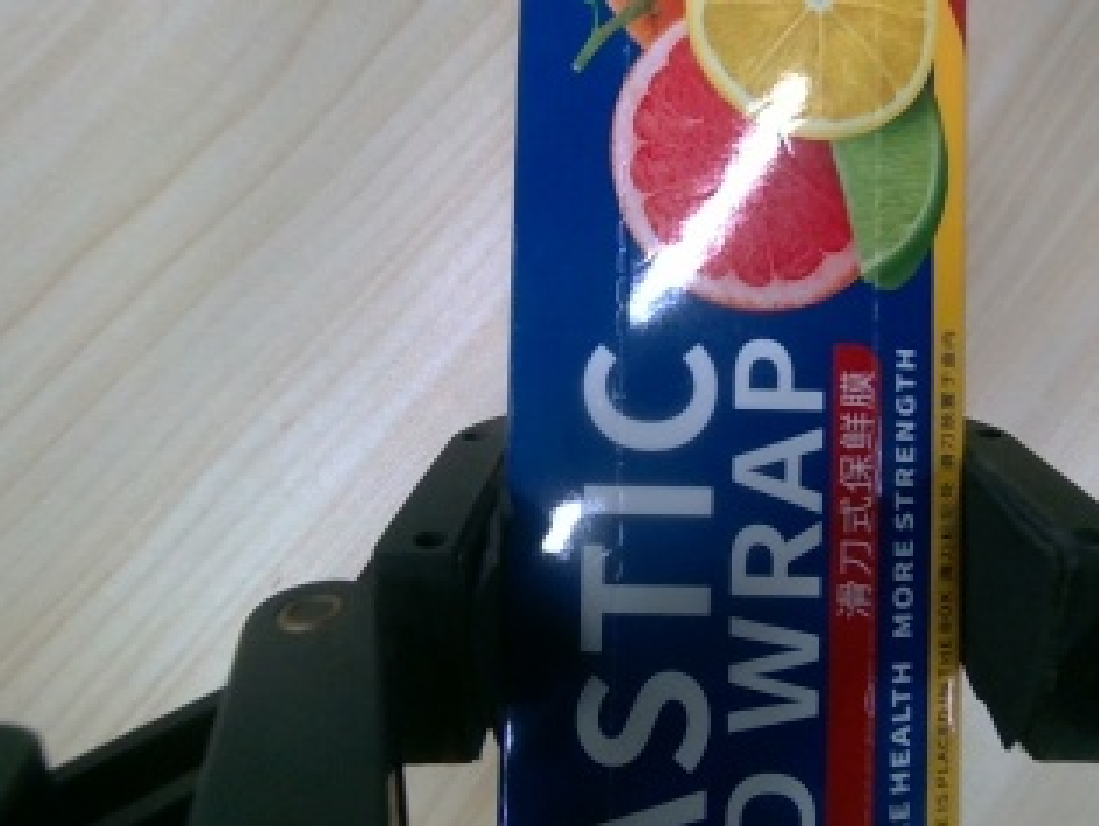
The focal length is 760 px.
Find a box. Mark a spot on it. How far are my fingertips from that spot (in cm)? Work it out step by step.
Where the fingertips would meet: at (712, 470), depth ≈ 11.4 cm
Box: at (736, 397), depth ≈ 8.6 cm
Ahead = object depth − fingertip depth = 8.6 − 11.4 = -2.8 cm
Right of the fingertips ≈ 0.0 cm
Down from the fingertips ≈ -1.0 cm
Distance = √(ahead² + right² + down²) = √((-2.8)² + 0.0² + (-1.0)²) = 3.0 cm
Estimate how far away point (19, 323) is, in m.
0.170
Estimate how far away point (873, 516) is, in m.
0.086
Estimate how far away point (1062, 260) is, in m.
0.206
